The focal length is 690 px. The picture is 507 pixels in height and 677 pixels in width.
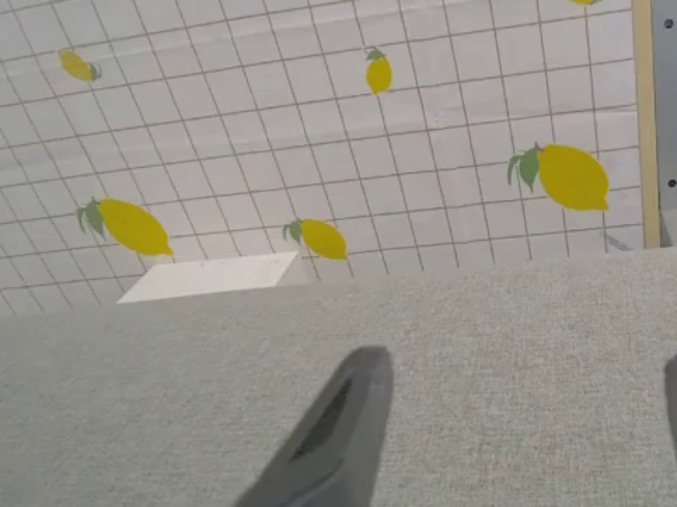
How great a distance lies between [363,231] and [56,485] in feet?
2.209

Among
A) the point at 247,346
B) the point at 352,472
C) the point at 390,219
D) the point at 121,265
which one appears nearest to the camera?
the point at 352,472

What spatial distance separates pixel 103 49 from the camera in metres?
0.890

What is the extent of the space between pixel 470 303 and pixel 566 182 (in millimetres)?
544

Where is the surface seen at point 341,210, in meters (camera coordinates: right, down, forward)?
(0.007, -0.052, 0.905)

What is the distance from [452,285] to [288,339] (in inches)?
3.15

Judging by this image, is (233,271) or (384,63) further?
(233,271)

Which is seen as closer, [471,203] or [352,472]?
[352,472]

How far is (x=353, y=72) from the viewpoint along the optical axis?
812 millimetres

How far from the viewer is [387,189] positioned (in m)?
0.871

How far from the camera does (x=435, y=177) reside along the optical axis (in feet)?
2.769

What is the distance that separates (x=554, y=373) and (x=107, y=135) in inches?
32.12

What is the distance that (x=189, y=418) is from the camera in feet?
0.915

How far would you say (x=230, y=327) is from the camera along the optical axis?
1.131ft

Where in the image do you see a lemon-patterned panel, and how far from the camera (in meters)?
(234, 87), 0.865 meters

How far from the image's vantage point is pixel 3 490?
269 mm

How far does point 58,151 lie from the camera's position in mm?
981

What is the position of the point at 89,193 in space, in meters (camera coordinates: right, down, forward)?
(-0.317, -0.074, 1.003)
